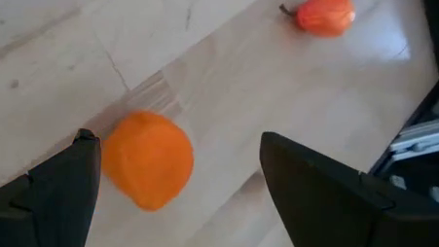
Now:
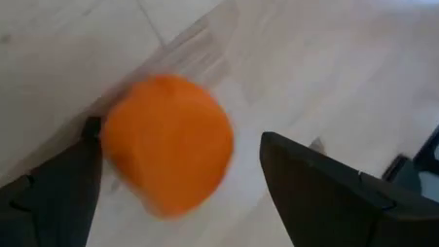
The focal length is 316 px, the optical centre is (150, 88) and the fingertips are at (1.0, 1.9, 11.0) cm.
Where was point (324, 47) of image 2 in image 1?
[261, 94]
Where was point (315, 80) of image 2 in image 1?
[256, 119]
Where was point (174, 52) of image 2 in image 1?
[137, 96]
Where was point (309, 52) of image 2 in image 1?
[248, 98]
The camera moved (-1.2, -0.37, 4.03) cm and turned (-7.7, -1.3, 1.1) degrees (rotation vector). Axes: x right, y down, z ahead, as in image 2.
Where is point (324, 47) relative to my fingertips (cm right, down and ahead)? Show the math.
Same point in image 1: (261, 94)
Lens distortion: small
With the camera's turn undone = (261, 94) rotated by (7.7, 1.3, -1.1) degrees = (270, 49)
Disparity in x = 270 − 324 = -54 px
Pixels from centre = 270 − 150 = 120 px
Depth = (focal length × move right − pixels from centre × move ahead) / disparity = (316 × (-1.2) − 120 × 4.03) / (-54) = (-379.2 − 483.6) / (-54) = -862.8 / (-54) = 16.0 cm
Right of the camera = (x − centre x) × depth / focal length = (324 − 150) × 16.0 / 316 = 8.8 cm
Down from the camera = (y − centre y) × depth / focal length = (47 − 88) × 16.0 / 316 = -2.1 cm
Offset = (right, down, depth) − fingertips = (8.8, -2.1, 16.0) − (1.0, 1.9, 11.0) = (7.8, -4.0, 5.0) cm
Would the fingertips close on that exact spot? no
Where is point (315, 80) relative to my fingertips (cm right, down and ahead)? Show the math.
Same point in image 1: (256, 119)
Lens distortion: small
With the camera's turn undone = (256, 119) rotated by (7.7, 1.3, -1.1) degrees = (264, 74)
Disparity in x = 264 − 315 = -51 px
Pixels from centre = 264 − 150 = 114 px
Depth = (focal length × move right − pixels from centre × move ahead) / disparity = (316 × (-1.2) − 114 × 4.03) / (-51) = (-379.2 − 459.42) / (-51) = -838.62 / (-51) = 16.4 cm
Right of the camera ≈ 8.7 cm
Down from the camera ≈ -0.5 cm
Offset = (right, down, depth) − fingertips = (8.7, -0.5, 16.4) − (1.0, 1.9, 11.0) = (7.7, -2.4, 5.4) cm
Would the fingertips close on that exact spot? no
